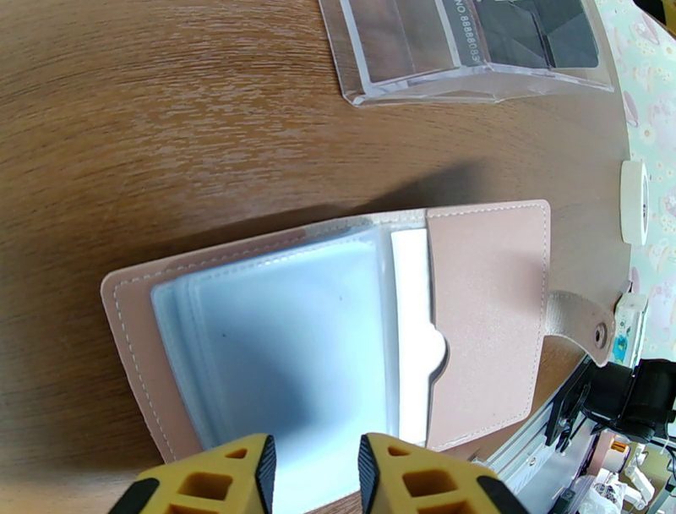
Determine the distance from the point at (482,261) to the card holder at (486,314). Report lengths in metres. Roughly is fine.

0.02

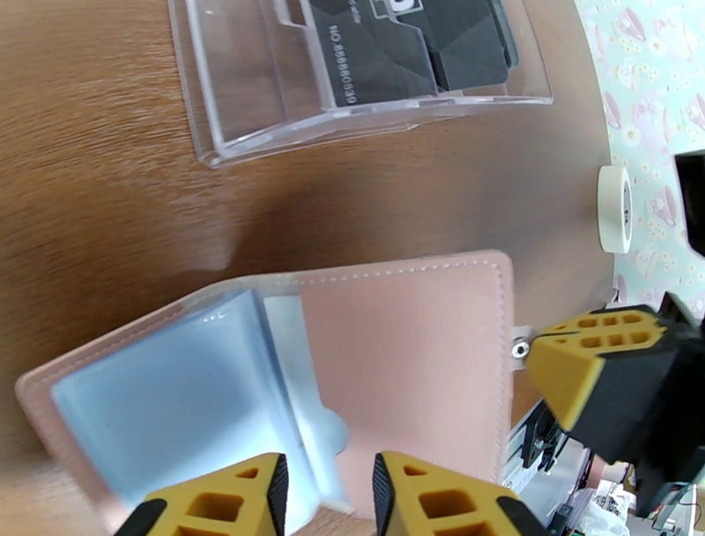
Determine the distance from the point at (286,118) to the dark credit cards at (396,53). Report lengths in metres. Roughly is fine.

0.04

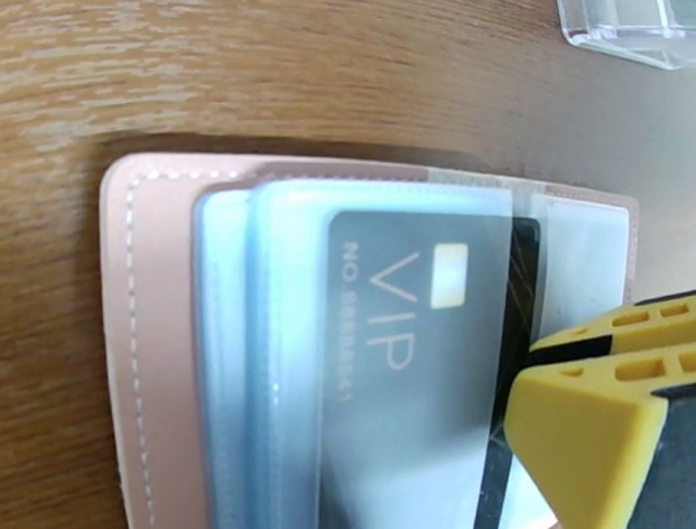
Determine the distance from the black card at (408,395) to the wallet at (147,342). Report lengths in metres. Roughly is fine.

0.04

